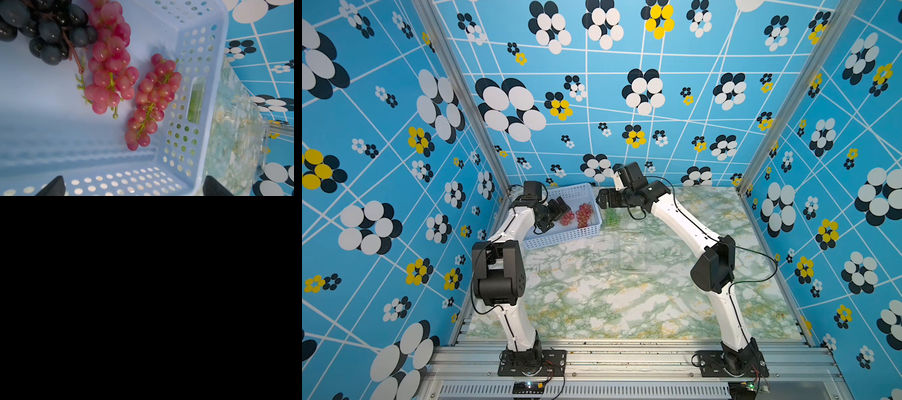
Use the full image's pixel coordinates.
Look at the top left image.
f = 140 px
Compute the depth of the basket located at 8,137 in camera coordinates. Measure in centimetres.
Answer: 14.7 cm
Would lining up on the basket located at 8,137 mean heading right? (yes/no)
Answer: no
